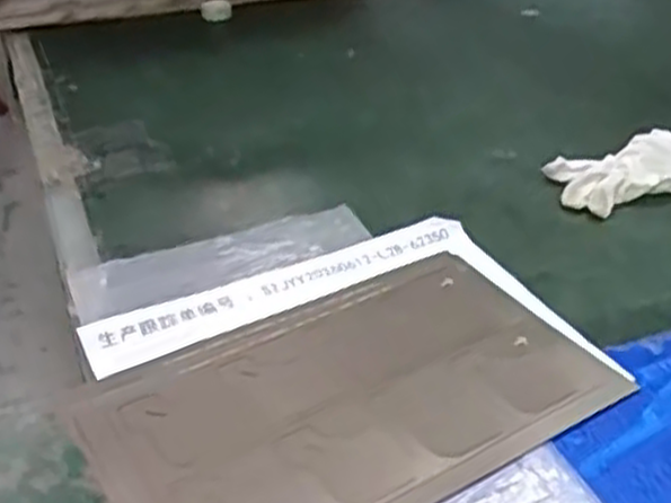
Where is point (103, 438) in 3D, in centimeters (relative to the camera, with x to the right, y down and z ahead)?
(-12.9, 10.4, 50.0)

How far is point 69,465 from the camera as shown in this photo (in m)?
1.441

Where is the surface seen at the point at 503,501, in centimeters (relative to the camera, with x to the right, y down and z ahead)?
(9.0, 13.4, 47.4)

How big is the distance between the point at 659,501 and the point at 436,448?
12.3 centimetres

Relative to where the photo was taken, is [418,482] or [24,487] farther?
[24,487]

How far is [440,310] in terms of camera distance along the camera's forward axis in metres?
0.610

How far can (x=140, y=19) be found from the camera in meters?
1.042

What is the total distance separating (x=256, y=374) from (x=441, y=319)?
0.130 meters

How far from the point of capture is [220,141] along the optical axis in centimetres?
80.3

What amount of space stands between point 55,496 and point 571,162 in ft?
3.348

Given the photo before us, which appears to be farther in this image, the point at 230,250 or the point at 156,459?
the point at 230,250

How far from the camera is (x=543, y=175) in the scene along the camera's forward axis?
0.773m

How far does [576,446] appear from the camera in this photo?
50.9 centimetres

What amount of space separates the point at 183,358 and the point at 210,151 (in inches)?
10.76

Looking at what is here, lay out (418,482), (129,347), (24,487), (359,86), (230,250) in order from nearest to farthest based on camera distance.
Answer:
1. (418,482)
2. (129,347)
3. (230,250)
4. (359,86)
5. (24,487)

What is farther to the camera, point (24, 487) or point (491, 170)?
point (24, 487)

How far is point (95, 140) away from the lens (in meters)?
0.824

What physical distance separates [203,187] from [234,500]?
0.343 meters

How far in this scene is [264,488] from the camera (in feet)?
1.585

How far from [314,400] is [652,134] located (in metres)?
0.448

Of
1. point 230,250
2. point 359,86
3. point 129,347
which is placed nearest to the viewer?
point 129,347

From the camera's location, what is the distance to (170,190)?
0.746 meters

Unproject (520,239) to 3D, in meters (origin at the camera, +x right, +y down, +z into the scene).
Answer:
(0.144, -0.009, 0.692)
